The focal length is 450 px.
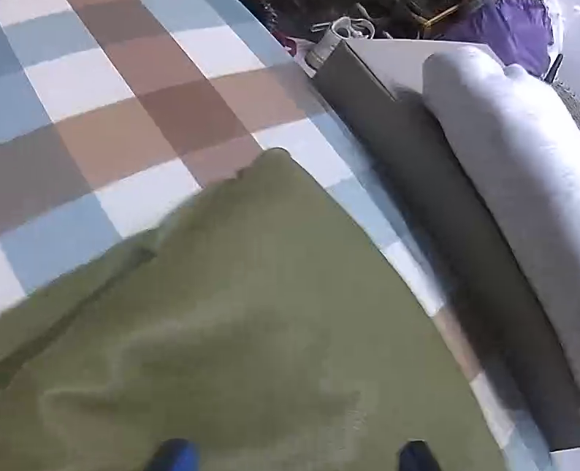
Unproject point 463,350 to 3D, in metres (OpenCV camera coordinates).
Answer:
(0.131, 0.082, 0.316)

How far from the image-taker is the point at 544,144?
0.287 m

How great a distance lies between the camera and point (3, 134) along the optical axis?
22.6 cm

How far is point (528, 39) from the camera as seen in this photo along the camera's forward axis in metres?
0.906

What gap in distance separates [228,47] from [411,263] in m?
0.223

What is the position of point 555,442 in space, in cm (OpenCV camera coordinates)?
(24.0, 17.2, 32.3)

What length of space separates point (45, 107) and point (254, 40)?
18.9cm

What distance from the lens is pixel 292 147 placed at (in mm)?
319

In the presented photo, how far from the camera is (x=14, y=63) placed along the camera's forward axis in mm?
253

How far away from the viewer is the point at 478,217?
33.5 centimetres

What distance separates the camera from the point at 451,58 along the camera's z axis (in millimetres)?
320

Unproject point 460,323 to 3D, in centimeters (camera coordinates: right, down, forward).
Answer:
(13.1, 6.4, 32.7)

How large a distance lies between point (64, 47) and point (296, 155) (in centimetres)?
18.8

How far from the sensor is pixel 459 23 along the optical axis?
3.249ft

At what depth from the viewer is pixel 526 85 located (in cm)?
31.5
